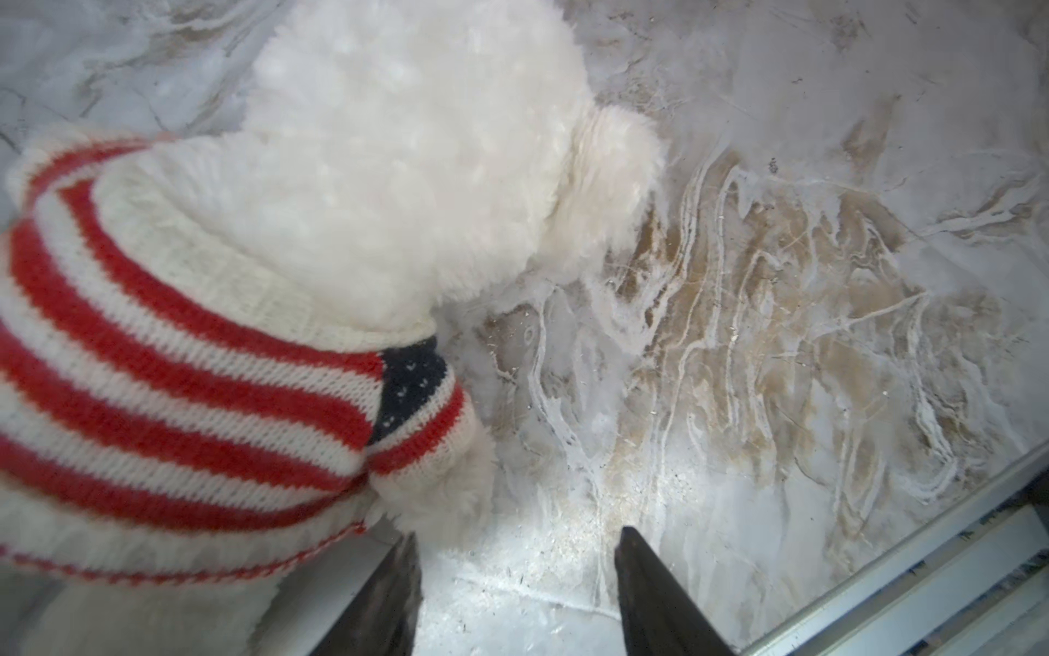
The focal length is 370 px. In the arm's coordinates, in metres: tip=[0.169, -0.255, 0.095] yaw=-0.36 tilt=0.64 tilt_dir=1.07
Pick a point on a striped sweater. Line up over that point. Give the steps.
Striped sweater: pixel (209, 425)
Spot straight below the gripper: (496, 489)
Gap right in the image ≈ -0.076 m
Gap up in the image ≈ 0.032 m
Image right, in the arm's axes = (cos(yaw), sin(yaw)) = (cos(-0.36), sin(-0.36)) = (0.936, -0.352)
Image up, in the arm's axes = (-sin(yaw), cos(yaw)) = (0.352, 0.936)
Move = gap right · image right + gap up · image up = -0.076 · (0.936, -0.352) + 0.032 · (0.352, 0.936) = (-0.060, 0.057) m
New position = tip + move = (0.169, -0.255) + (-0.060, 0.057) = (0.109, -0.198) m
Length of the move = √((-0.060)² + 0.057²) = 0.083 m
Lined up before moving (within 0.02 m)? 0.083 ≥ 0.02, so no
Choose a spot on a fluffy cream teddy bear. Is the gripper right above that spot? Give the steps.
Fluffy cream teddy bear: pixel (235, 402)
Spot straight below the gripper: (496, 489)
Gap right in the image ≈ -0.072 m
Gap up in the image ≈ 0.038 m
Image right, in the arm's axes = (cos(yaw), sin(yaw)) = (cos(-0.36), sin(-0.36)) = (0.936, -0.352)
Image up, in the arm's axes = (-sin(yaw), cos(yaw)) = (0.352, 0.936)
Move = gap right · image right + gap up · image up = -0.072 · (0.936, -0.352) + 0.038 · (0.352, 0.936) = (-0.054, 0.061) m
New position = tip + move = (0.169, -0.255) + (-0.054, 0.061) = (0.115, -0.194) m
Length of the move = √((-0.054)² + 0.061²) = 0.081 m
Lined up (within 0.02 m)? 0.081 ≥ 0.02, so no
